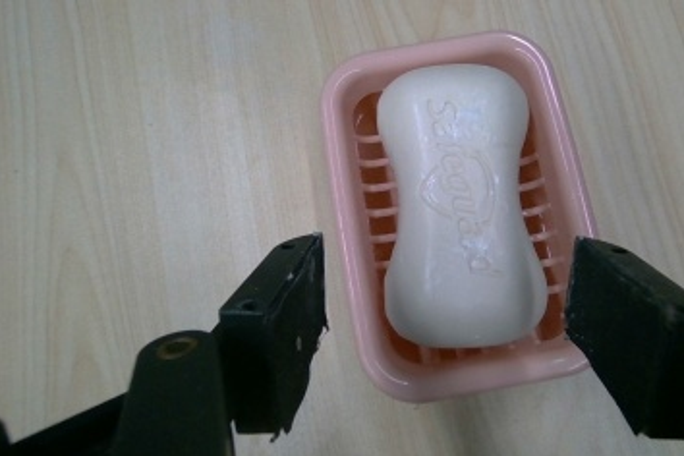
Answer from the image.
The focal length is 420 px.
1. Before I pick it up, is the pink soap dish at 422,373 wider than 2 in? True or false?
true
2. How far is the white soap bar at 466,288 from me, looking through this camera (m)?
0.121
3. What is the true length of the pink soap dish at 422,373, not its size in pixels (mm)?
119
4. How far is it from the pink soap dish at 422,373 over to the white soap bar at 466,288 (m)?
0.034
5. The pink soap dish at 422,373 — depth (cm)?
13.4
